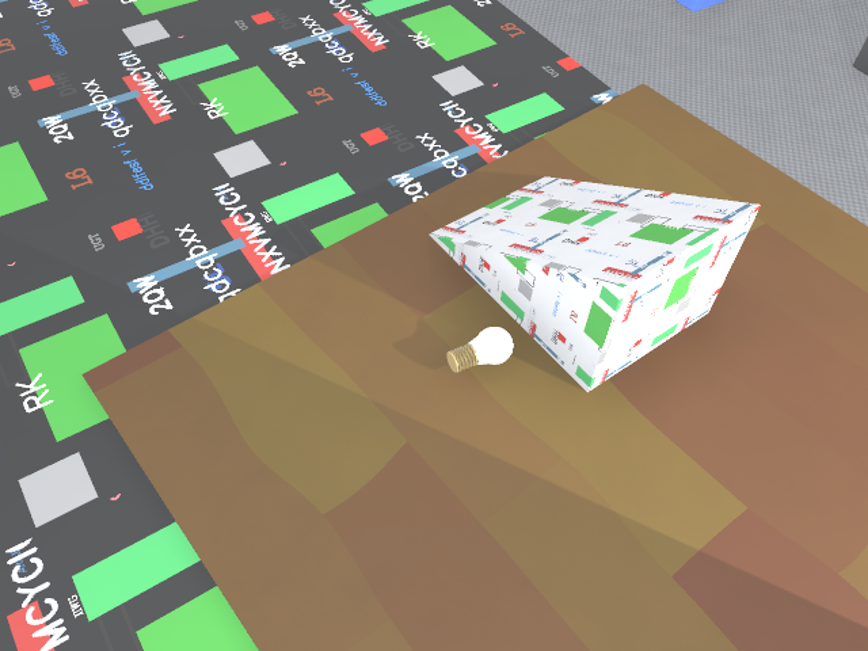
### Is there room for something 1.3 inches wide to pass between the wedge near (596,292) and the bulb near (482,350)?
No

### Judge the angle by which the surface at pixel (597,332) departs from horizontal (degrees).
90

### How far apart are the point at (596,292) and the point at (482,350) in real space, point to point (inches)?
2.7

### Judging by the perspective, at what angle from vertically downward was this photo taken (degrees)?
39

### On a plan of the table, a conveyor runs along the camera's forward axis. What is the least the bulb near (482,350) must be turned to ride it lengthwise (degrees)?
60

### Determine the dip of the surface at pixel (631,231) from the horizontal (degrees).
31

